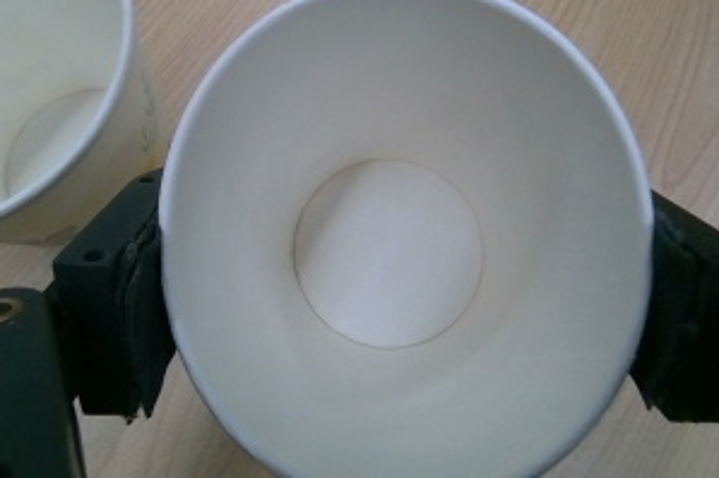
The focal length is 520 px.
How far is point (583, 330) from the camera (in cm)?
8.2
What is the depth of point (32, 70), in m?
0.15
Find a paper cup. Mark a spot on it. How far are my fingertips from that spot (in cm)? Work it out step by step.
Where the fingertips would meet: at (371, 199), depth ≈ 11.2 cm
Paper cup: at (405, 236), depth ≈ 13.8 cm
Forward = object depth - fingertip depth = 13.8 - 11.2 = 2.6 cm
Right of the fingertips ≈ 1.1 cm
Down from the fingertips ≈ 1.0 cm
Straight-line distance = √(forward² + right² + down²) = √(2.6² + 1.1² + 1.0²) = 3.0 cm
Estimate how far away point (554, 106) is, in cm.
8.6
